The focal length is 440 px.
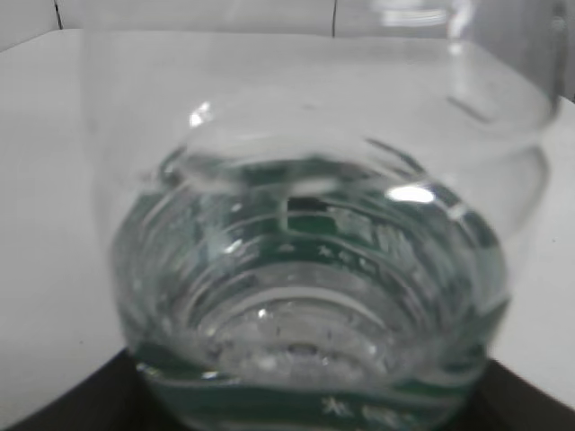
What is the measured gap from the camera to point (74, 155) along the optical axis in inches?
11.70

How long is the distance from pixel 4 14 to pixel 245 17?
318mm

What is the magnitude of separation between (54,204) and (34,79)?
0.260 m

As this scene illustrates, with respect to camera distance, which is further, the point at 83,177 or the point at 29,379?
the point at 83,177

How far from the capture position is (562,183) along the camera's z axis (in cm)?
28.4

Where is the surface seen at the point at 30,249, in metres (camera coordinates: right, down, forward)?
(-0.122, 0.023, 0.212)

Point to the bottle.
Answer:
[305,296]

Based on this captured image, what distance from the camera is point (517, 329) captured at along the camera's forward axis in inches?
6.95

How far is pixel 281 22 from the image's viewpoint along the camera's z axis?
2.250 feet

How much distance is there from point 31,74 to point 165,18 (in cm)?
27.7

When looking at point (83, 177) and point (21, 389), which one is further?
point (83, 177)

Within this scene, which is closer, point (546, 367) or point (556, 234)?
point (546, 367)

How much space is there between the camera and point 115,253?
20.9cm

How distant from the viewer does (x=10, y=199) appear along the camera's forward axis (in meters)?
0.249

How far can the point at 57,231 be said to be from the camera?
0.738 ft

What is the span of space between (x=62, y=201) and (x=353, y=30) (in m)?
0.567

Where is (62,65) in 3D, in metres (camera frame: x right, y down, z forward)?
(-0.246, -0.148, 0.488)

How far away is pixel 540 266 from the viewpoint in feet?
0.690
